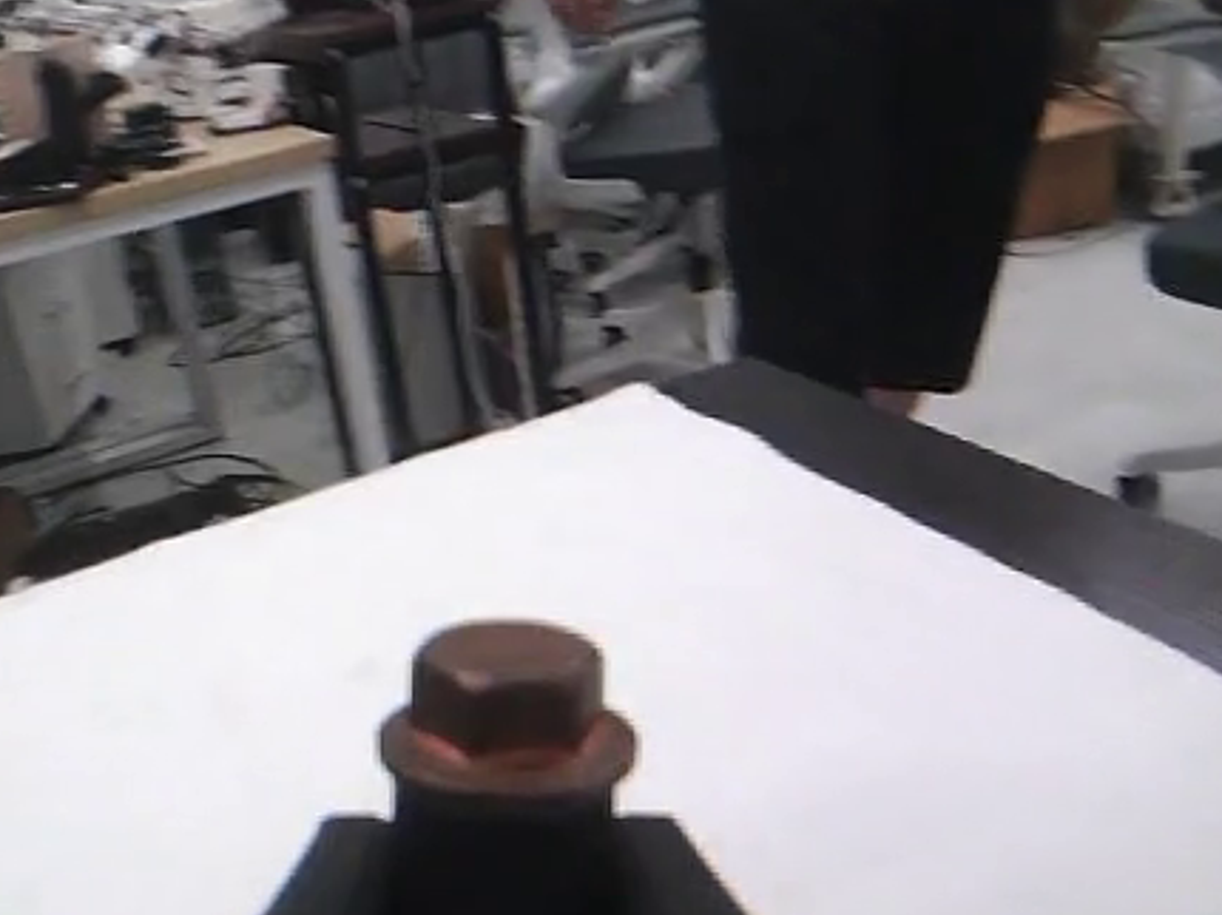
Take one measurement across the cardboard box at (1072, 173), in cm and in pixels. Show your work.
Actual size ≈ 31.5 cm
Opposite edges: (1064, 230), (1084, 95)
Size in pixels = √((1084 − 1064)² + (230 − 95)²) = 136 px
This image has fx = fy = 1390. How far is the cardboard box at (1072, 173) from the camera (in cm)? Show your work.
Distance = focal length × actual size ÷ size in pixels = 1390 × 31.5 ÷ 136 = 321.9 cm
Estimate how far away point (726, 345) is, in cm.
275.3
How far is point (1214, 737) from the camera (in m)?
0.440
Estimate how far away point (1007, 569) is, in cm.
55.5
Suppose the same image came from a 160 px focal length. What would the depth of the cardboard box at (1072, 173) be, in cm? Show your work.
Distance = focal length × actual size ÷ size in pixels = 160 × 31.5 ÷ 136 = 37.1 cm
